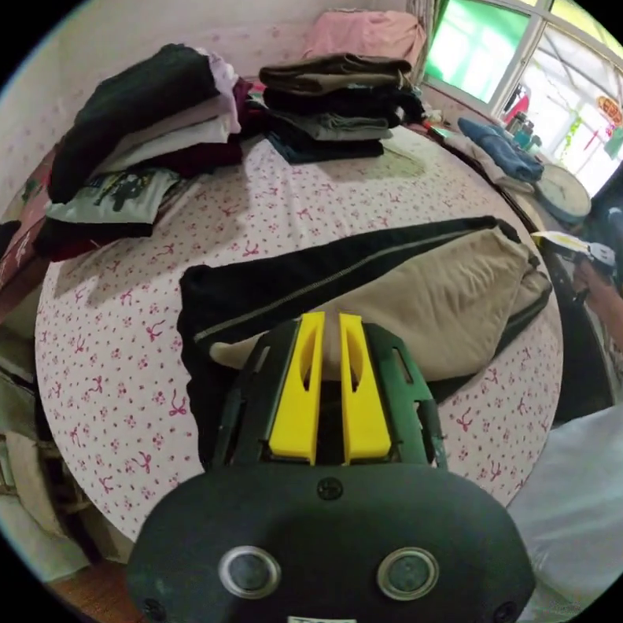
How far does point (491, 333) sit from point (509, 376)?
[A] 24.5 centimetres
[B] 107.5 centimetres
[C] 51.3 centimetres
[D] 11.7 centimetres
[D]

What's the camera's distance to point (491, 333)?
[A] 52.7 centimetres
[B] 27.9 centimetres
[B]

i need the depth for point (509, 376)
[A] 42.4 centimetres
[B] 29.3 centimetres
[B]

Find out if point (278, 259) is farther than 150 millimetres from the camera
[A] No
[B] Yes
[B]

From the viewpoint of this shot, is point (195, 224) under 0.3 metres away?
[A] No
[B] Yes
[A]

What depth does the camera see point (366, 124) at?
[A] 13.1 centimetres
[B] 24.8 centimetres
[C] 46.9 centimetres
[C]

